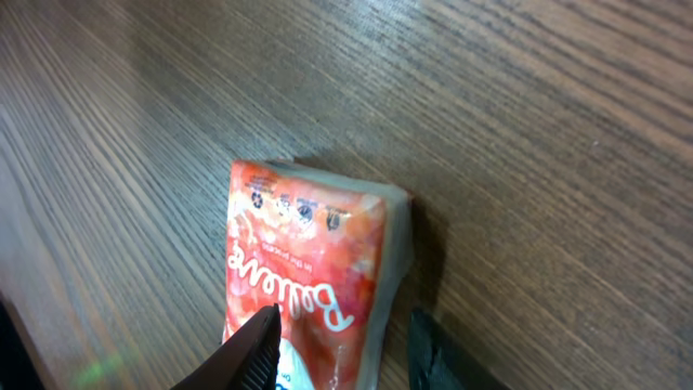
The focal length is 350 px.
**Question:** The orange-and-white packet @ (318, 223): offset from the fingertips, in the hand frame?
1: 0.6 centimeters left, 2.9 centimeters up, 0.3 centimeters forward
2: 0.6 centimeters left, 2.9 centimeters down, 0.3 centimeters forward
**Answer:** 1

